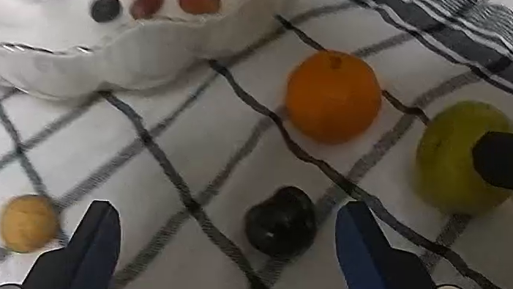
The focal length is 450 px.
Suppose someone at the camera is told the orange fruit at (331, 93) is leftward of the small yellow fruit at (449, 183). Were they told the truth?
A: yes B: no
A

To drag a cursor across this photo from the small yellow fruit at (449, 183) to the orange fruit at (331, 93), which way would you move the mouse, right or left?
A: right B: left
B

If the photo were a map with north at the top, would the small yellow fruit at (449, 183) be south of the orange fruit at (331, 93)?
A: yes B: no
A

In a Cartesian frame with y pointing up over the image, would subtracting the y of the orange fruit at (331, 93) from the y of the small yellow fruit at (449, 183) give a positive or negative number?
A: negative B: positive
A

